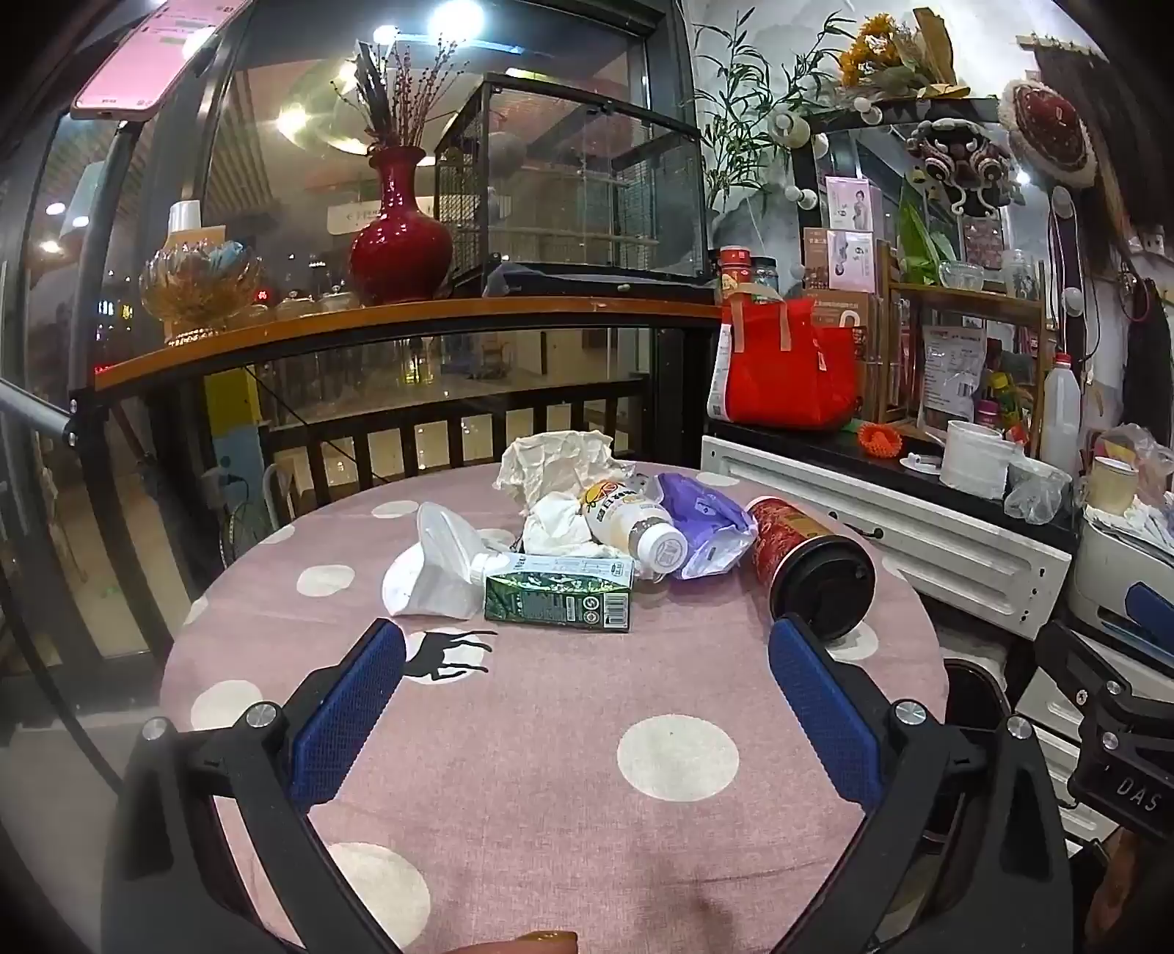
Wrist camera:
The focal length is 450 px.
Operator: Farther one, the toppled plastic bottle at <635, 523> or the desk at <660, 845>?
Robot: toppled plastic bottle
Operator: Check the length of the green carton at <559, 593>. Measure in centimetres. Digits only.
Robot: 11.8
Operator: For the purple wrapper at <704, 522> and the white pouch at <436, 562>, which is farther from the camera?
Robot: purple wrapper
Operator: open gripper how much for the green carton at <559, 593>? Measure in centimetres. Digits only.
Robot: 5.6
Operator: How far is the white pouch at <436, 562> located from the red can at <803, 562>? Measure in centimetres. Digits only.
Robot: 27.6
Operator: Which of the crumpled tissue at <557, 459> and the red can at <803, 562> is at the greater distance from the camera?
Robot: crumpled tissue
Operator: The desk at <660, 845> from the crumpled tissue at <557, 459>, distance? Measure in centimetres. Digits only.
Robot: 38.4
